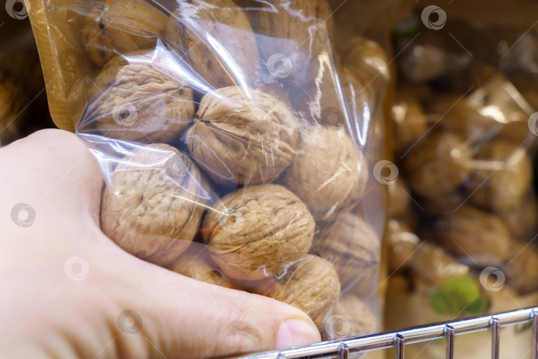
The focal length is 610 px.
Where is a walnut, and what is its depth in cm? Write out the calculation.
Location: (154, 203)
Edge pixels: (142, 258), (166, 145)
Span in pixels = sqrt((166 - 142)^2 + (258 - 145)^2) = 116 px
True span ≈ 3.6 cm
Depth = focal length * true span / span in pixels = 610 * 3.6 / 116 = 18.9 cm
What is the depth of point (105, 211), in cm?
19.0
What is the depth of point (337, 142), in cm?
21.9
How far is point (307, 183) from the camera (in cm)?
21.0
